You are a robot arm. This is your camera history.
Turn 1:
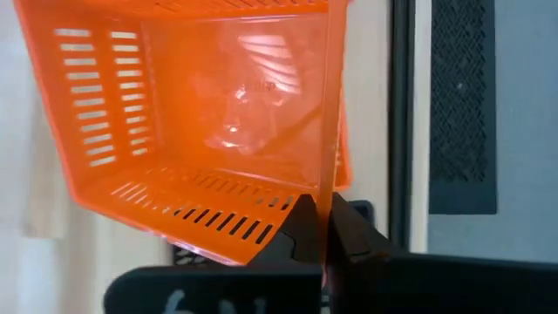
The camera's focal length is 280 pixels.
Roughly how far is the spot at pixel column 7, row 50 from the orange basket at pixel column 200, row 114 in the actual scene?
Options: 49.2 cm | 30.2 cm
30.2 cm
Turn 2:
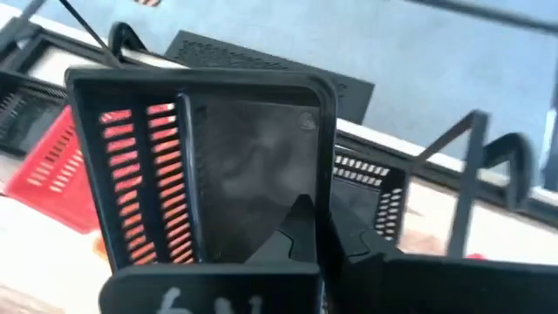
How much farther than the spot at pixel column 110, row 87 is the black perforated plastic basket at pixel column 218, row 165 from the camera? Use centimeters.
3.0 cm
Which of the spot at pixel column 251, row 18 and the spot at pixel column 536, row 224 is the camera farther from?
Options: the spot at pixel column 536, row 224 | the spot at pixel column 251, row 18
the spot at pixel column 251, row 18
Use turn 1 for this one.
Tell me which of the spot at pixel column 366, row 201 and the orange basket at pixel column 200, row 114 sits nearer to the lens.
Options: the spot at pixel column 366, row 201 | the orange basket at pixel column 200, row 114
the orange basket at pixel column 200, row 114
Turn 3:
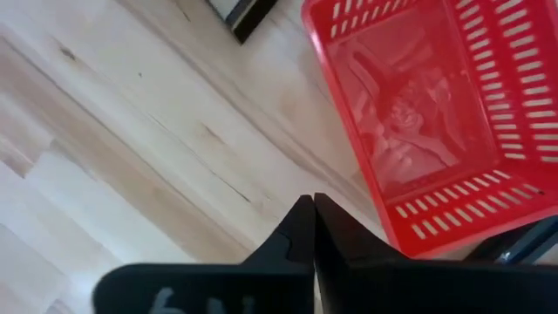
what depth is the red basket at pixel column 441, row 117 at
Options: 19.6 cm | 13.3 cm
19.6 cm
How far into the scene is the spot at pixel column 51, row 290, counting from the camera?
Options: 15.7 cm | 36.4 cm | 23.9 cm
23.9 cm
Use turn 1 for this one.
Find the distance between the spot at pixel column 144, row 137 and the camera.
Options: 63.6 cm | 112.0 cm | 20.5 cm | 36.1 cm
20.5 cm
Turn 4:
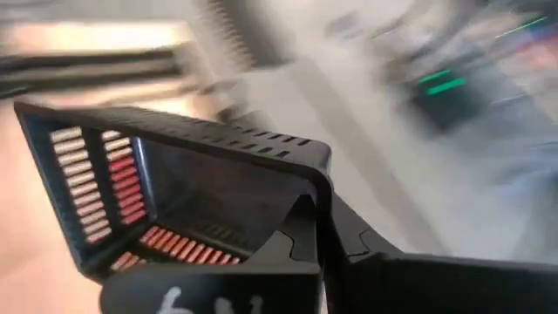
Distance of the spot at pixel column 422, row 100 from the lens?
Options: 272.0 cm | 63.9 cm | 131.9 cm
272.0 cm
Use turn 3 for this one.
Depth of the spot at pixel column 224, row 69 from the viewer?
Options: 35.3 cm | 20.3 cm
20.3 cm
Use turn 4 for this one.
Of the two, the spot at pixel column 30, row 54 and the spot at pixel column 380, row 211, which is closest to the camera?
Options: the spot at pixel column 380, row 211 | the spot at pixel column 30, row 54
the spot at pixel column 30, row 54
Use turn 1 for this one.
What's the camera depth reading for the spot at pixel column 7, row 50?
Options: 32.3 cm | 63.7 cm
32.3 cm
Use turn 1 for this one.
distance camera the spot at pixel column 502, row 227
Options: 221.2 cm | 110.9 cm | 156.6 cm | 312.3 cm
110.9 cm
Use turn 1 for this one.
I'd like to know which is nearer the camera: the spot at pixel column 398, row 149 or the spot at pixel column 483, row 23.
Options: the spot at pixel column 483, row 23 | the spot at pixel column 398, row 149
the spot at pixel column 398, row 149
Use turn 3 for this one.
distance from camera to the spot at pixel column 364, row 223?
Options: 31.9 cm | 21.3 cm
21.3 cm
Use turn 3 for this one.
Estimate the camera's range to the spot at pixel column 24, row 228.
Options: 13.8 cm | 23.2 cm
23.2 cm
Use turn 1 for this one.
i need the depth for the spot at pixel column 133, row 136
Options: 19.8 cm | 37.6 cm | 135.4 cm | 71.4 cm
19.8 cm
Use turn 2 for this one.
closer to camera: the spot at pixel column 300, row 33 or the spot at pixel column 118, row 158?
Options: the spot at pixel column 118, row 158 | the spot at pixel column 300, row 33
the spot at pixel column 118, row 158
